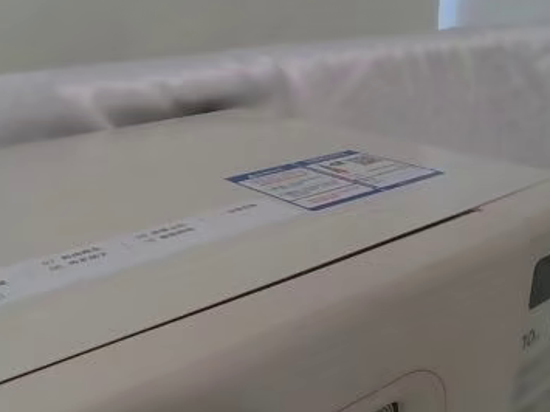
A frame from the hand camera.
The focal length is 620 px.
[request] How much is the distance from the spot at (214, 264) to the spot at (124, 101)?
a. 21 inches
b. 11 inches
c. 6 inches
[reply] b. 11 inches
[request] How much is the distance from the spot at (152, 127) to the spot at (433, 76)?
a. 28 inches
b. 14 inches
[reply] b. 14 inches
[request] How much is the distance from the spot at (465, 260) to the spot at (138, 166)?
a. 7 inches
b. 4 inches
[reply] a. 7 inches
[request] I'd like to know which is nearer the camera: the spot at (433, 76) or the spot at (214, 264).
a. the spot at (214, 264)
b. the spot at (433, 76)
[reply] a. the spot at (214, 264)
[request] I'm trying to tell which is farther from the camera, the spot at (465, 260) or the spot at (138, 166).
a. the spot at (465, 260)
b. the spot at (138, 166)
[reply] b. the spot at (138, 166)
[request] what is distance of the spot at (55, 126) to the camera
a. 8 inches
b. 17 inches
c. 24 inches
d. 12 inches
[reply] b. 17 inches
